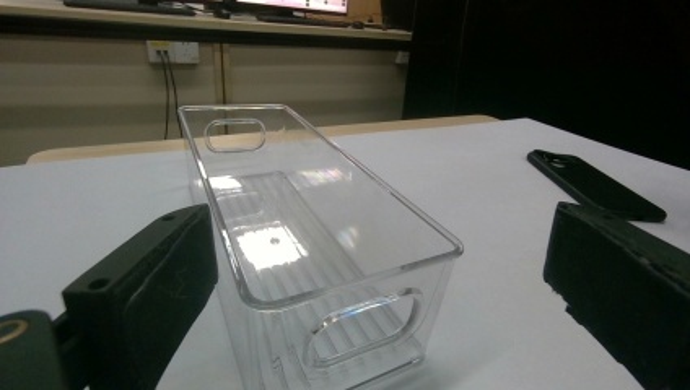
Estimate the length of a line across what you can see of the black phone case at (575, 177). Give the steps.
Real size ~ 16.2 cm
Edge pixels: (532, 151), (644, 220)
Apparent size = sqrt((644 - 532)**2 + (220 - 151)**2) = 132 px
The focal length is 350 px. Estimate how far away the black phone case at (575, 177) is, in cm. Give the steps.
Distance = focal length * real size / apparent size = 350 * 16.2 / 132 = 43.0 cm
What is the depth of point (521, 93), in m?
1.296
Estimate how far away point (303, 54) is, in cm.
163.2
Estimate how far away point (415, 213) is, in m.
0.185
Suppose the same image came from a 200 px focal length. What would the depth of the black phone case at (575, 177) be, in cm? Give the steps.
Distance = focal length * real size / apparent size = 200 * 16.2 / 132 = 24.5 cm
